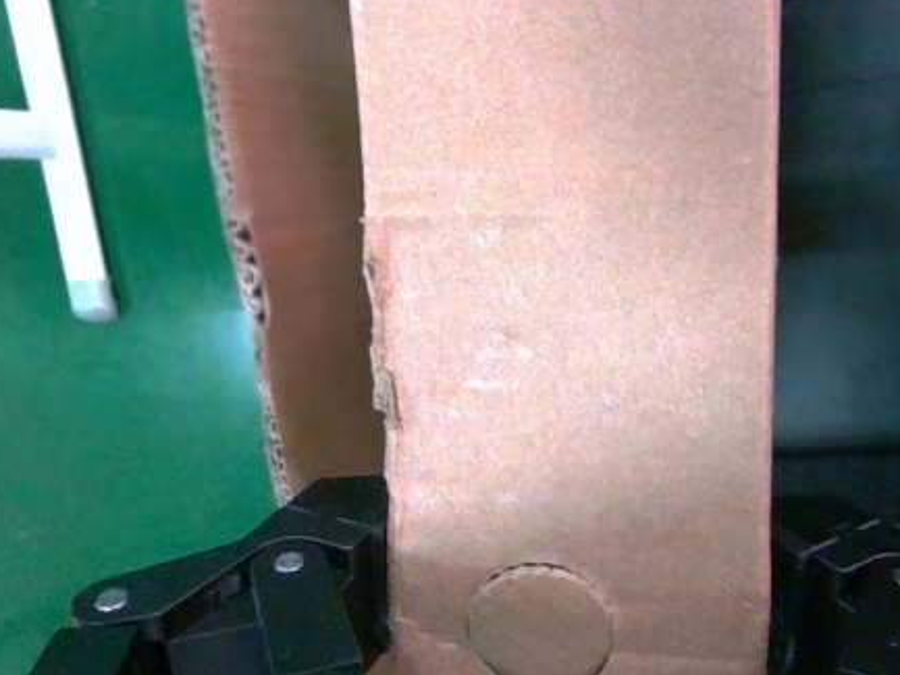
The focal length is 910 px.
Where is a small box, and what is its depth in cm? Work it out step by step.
Pixel: (564, 329)
Edge pixels: (375, 382), (772, 382)
Span in the image = 772 - 375 = 397 px
Physical span ≈ 5.5 cm
Distance from the camera = focal length × physical span / span in the image = 910 × 5.5 / 397 = 12.6 cm
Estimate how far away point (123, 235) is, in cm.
135.7
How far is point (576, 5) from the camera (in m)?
0.12
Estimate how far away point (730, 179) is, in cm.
11.7
